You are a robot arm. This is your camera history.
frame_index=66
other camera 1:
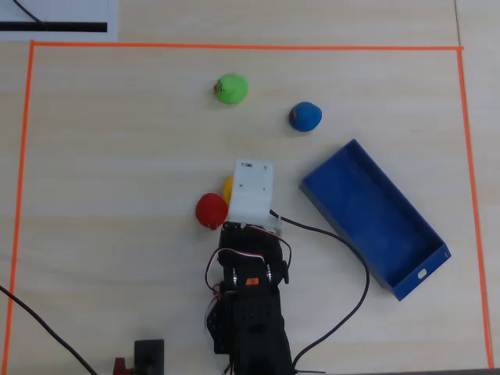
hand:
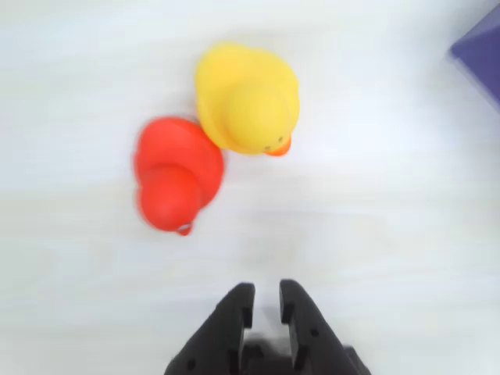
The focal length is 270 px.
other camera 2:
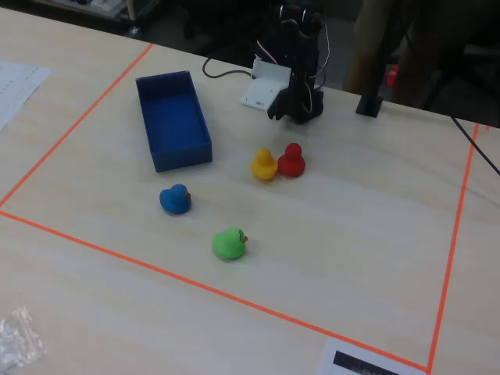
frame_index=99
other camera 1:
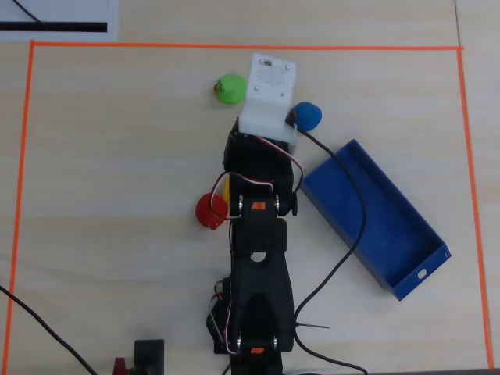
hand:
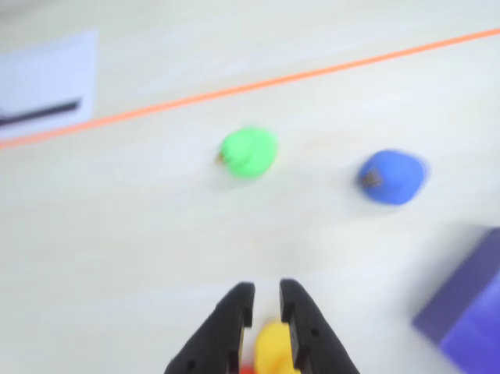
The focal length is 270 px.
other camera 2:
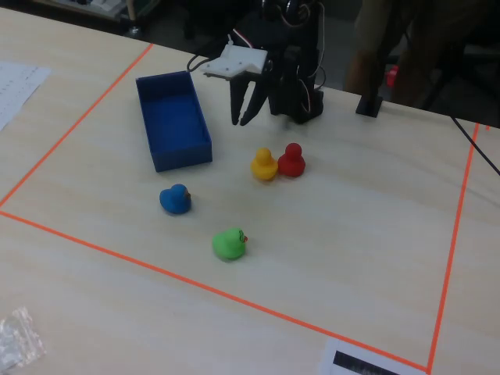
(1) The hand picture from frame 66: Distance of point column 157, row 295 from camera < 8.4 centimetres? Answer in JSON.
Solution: {"estimate": false}
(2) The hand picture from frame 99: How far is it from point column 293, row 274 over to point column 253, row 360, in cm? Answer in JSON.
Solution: {"estimate_cm": 7.8}
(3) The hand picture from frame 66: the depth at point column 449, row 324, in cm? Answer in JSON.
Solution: {"estimate_cm": 17.0}
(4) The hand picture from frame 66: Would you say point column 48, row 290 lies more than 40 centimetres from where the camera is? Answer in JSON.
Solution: {"estimate": false}
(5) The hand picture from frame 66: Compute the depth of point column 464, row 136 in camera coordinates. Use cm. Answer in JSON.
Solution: {"estimate_cm": 17.0}
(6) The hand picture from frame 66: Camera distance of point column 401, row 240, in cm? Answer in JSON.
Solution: {"estimate_cm": 17.6}
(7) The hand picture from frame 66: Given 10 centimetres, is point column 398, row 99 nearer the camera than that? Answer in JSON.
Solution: {"estimate": false}
